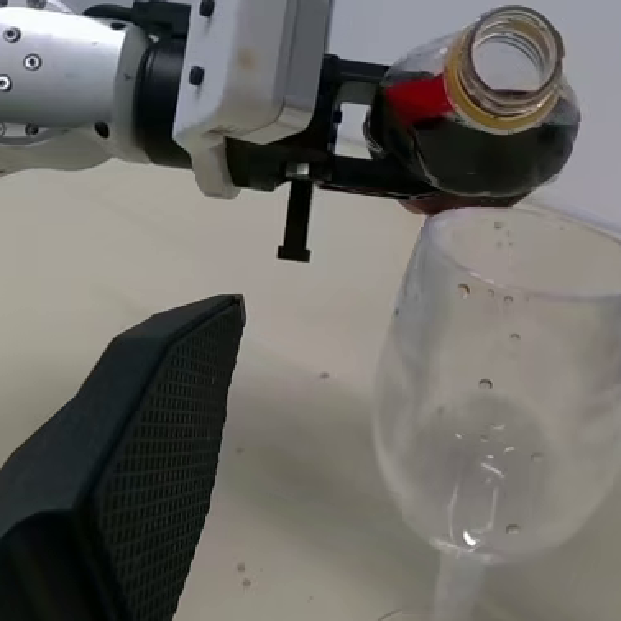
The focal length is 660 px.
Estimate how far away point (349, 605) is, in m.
0.248
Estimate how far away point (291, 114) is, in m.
0.188
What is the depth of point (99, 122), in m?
0.223
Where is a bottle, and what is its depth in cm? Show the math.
Pixel: (473, 109)
Edges: (437, 40), (519, 199)
Apparent size = √((519 - 437)² + (199 - 40)²) = 179 px
True size ≈ 5.1 cm
Distance = focal length · true size / apparent size = 660 · 5.1 / 179 = 18.8 cm
